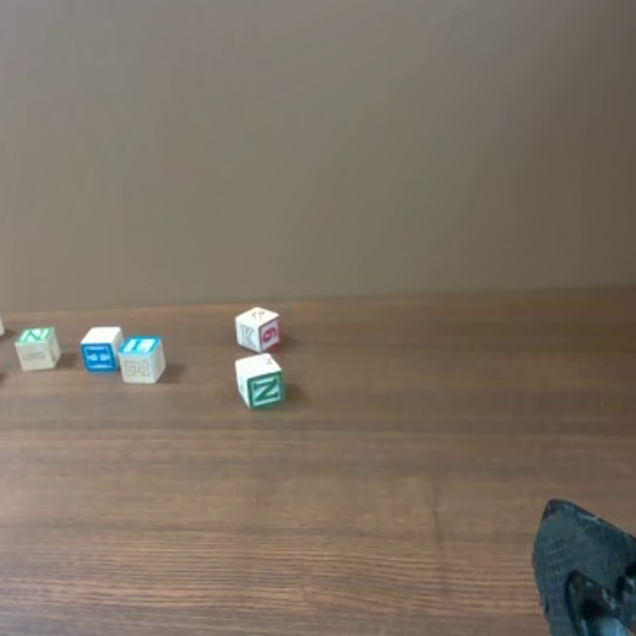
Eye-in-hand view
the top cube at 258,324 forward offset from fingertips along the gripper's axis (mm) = 404
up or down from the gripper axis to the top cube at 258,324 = down
